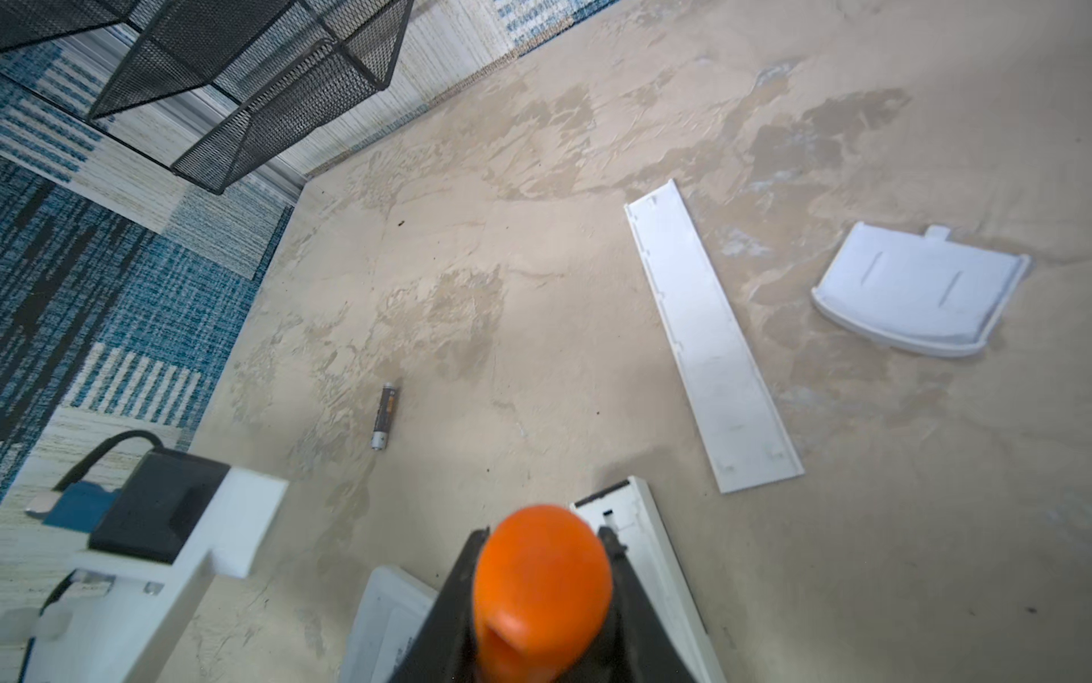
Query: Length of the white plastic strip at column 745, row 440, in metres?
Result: roughly 0.149m
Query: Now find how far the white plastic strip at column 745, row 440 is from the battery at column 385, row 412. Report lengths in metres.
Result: roughly 0.219m
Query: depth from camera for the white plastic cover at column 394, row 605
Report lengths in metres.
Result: roughly 0.198m
